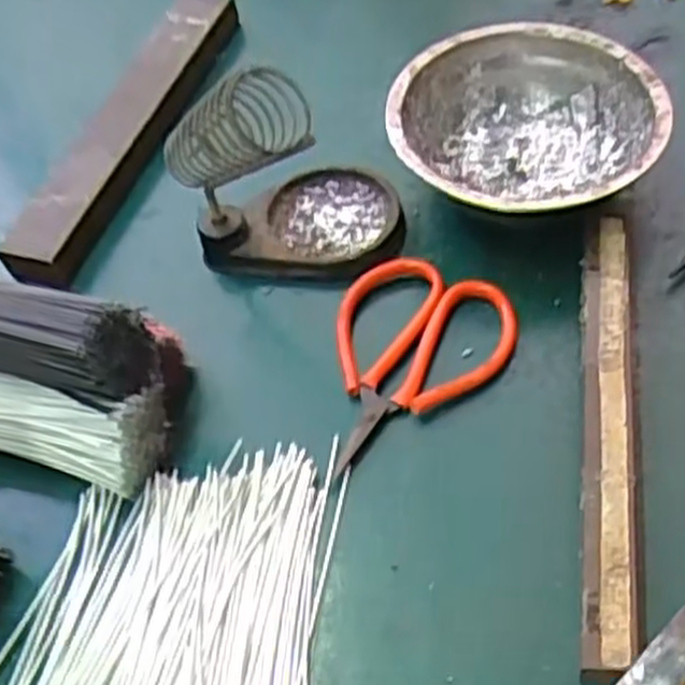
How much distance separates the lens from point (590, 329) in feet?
1.183

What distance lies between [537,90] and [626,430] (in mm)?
206

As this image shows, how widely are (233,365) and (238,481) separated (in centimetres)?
12.6

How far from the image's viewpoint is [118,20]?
0.634 m

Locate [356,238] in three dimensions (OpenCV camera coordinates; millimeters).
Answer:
(9, -46, 432)

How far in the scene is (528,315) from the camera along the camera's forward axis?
1.308ft

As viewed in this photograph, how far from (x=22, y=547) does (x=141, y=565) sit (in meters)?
0.051

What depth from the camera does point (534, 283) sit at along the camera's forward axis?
0.406m

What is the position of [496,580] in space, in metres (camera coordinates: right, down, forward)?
(0.058, 0.090, 0.312)

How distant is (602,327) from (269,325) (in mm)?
176

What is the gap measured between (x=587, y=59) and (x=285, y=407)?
0.757 feet

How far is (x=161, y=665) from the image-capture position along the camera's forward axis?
0.998 feet

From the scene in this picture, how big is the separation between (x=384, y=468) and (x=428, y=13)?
307 millimetres

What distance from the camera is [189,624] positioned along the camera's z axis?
31.3cm

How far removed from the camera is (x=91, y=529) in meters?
0.355

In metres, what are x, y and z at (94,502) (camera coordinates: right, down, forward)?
(-0.098, 0.067, 0.361)

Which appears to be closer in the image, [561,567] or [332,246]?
[561,567]

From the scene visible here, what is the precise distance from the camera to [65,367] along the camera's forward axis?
33.6 centimetres

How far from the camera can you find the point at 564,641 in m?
0.293

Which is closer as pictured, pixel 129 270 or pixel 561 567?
pixel 561 567
